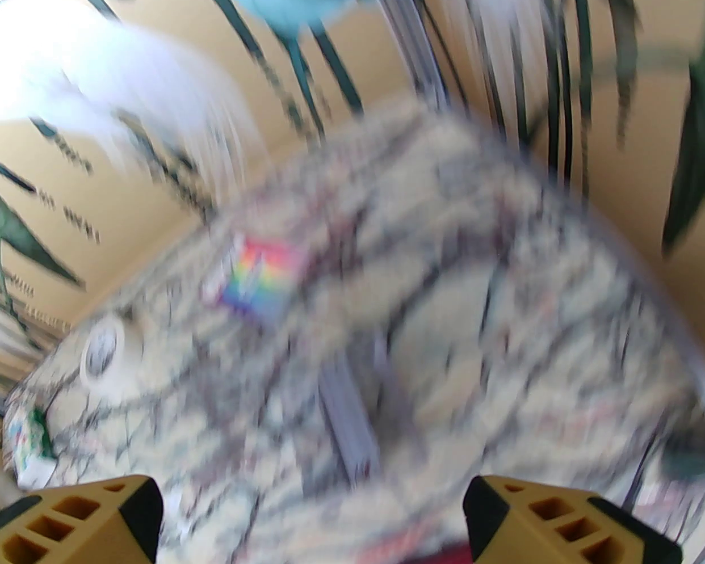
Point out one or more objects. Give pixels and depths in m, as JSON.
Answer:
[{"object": "rainbow-striped packet", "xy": [256, 277], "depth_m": 0.419}, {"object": "card holder", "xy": [437, 559], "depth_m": 0.228}]

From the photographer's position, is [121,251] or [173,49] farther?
[121,251]

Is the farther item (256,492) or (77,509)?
(256,492)

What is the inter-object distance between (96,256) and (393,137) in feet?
1.639

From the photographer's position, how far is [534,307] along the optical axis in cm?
30.4

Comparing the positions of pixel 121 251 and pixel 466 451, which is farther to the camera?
pixel 121 251

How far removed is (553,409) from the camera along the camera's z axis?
0.257 meters

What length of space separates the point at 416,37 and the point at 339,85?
141 millimetres

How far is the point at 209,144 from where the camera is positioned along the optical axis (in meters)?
0.491

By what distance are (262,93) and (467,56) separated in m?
0.284

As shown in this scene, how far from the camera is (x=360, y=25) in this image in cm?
44.8

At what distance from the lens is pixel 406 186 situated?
42.5 centimetres

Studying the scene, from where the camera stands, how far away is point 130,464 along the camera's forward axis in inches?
14.59

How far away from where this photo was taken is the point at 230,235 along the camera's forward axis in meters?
0.499

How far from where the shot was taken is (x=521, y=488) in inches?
2.98

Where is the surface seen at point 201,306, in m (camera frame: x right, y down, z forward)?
(-0.190, 0.030, 0.454)

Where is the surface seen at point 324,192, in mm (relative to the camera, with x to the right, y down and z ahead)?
(-34, -113, 471)

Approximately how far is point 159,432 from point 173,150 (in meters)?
0.378
